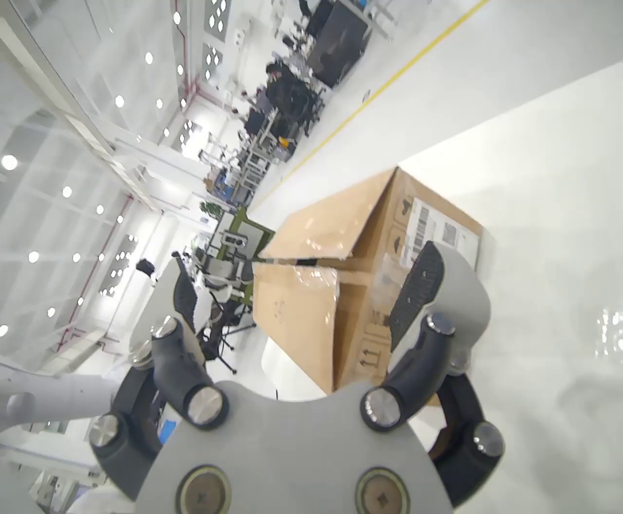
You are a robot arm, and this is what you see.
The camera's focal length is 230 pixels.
**Question:** The spot at pixel <184, 32> is it farther from camera than the spot at pixel <263, 455>? (yes/no)
**Answer:** yes

**Question:** I'm wondering how far the spot at pixel <263, 455> is from the spot at pixel <514, 112>. Roughly is fine.
**Answer:** roughly 0.5 m

**Question:** The spot at pixel <206, 64>: more than 3.2 m from the lens or not? (yes/no)
**Answer:** yes

**Question:** Which is at a greater distance from the camera, the spot at pixel <345, 12> or the spot at pixel <426, 101>?
**Answer:** the spot at pixel <345, 12>

**Question:** Say the depth of the spot at pixel <514, 112>. Roughly is fine.
**Answer:** roughly 0.3 m

**Question:** How much distance separates the camera from the spot at pixel <94, 328>? Roughly is fine.
**Answer:** roughly 5.4 m

